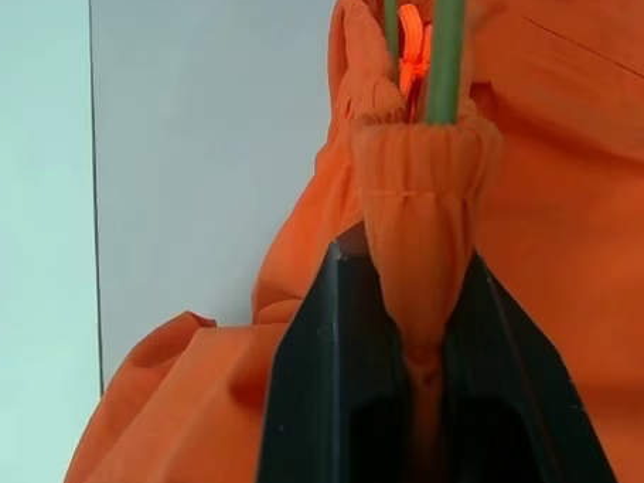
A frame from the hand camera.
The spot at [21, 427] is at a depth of 0.308 meters.
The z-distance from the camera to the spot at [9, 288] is 0.339 meters.
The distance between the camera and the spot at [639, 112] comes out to 0.206 meters.
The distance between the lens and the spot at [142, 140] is 0.330 meters.
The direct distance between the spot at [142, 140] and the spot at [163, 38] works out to 0.069 meters.
